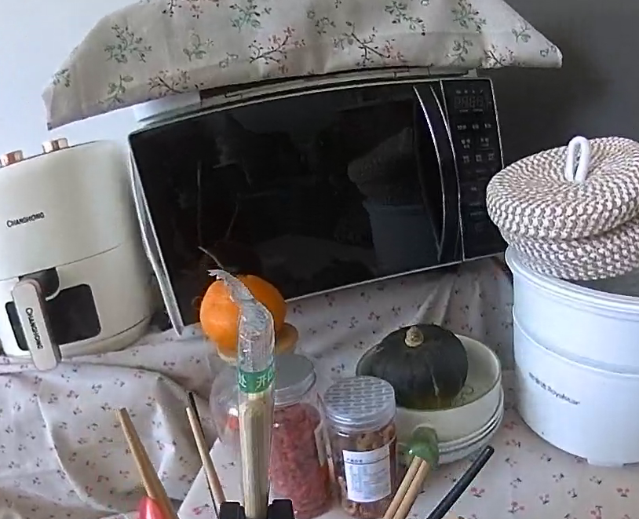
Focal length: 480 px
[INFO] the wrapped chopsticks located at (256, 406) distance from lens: 87 millimeters.
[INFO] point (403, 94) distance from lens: 554 millimeters.
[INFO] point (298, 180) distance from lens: 554 millimeters.
